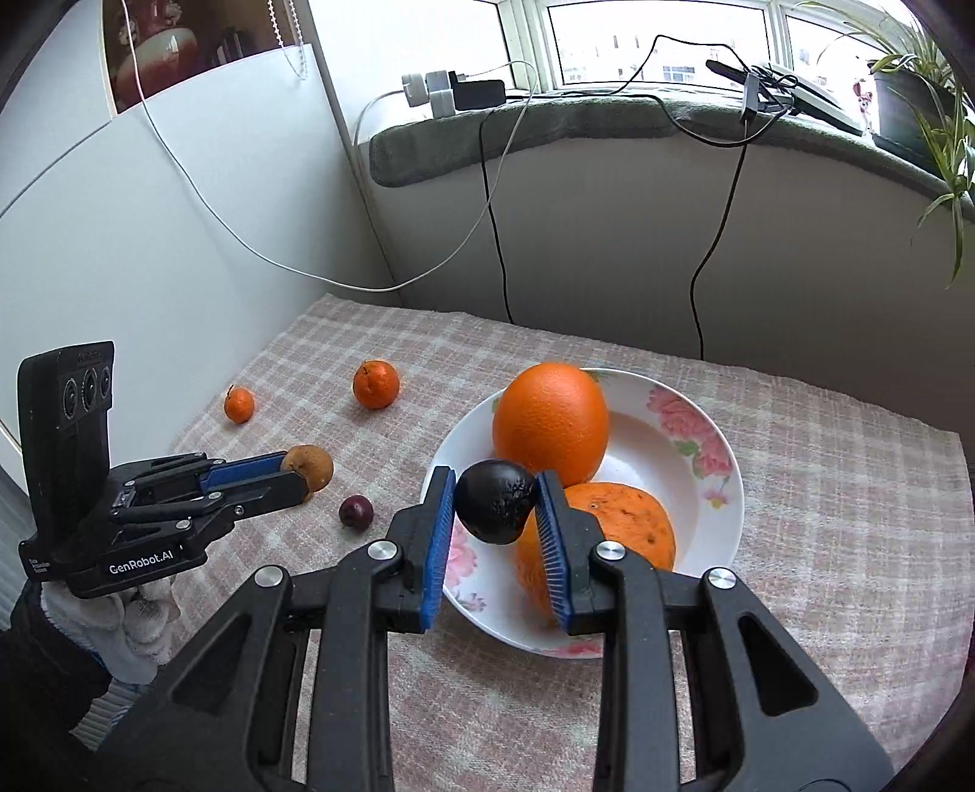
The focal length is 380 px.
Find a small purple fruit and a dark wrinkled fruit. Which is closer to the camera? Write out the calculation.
Small purple fruit: pixel (354, 510), depth ≈ 22.4 cm
Dark wrinkled fruit: pixel (494, 505), depth ≈ 10.8 cm
Comparison: 10.8 < 22.4
Closer: dark wrinkled fruit
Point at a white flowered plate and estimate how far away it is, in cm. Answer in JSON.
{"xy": [727, 487], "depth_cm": 16.8}
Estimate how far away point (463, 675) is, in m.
0.152
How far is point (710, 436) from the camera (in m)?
0.192
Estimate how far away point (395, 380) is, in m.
0.308
